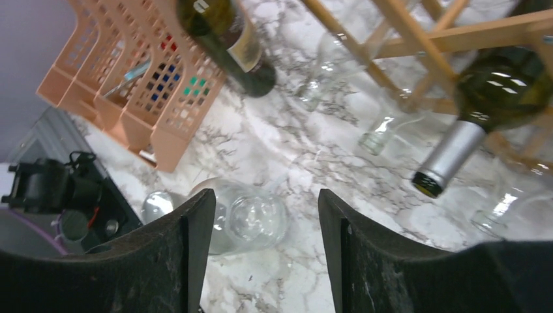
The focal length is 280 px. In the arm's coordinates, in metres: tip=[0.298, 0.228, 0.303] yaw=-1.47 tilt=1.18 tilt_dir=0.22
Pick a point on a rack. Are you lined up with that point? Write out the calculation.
Rack: at (523, 29)
Spot straight below the gripper: (333, 224)
Gap right in the picture ≈ 0.164 m
Gap up in the picture ≈ 0.114 m
Picture right, in the arm's axes = (cos(yaw), sin(yaw)) = (cos(-1.47), sin(-1.47)) = (0.101, -0.995)
Picture up, in the arm's axes = (-sin(yaw), cos(yaw)) = (0.995, 0.101)
Move = gap right × picture right + gap up × picture up = 0.164 × (0.101, -0.995) + 0.114 × (0.995, 0.101) = (0.130, -0.152) m
New position = tip + move = (0.298, 0.228) + (0.130, -0.152) = (0.428, 0.076) m
Distance to move = √(0.130² + (-0.152)²) = 0.200 m
Lined up (within 0.02 m)? 0.200 ≥ 0.02, so no
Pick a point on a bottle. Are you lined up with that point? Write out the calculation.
Bottle: at (216, 23)
Spot straight below the gripper: (333, 224)
Gap right in the picture ≈ -0.099 m
Gap up in the picture ≈ 0.222 m
Picture right, in the arm's axes = (cos(yaw), sin(yaw)) = (cos(-1.47), sin(-1.47)) = (0.101, -0.995)
Picture up, in the arm's axes = (-sin(yaw), cos(yaw)) = (0.995, 0.101)
Move = gap right × picture right + gap up × picture up = -0.099 × (0.101, -0.995) + 0.222 × (0.995, 0.101) = (0.211, 0.121) m
New position = tip + move = (0.298, 0.228) + (0.211, 0.121) = (0.509, 0.349) m
Distance to move = √(0.211² + 0.121²) = 0.243 m
Lined up (within 0.02 m)? 0.243 ≥ 0.02, so no
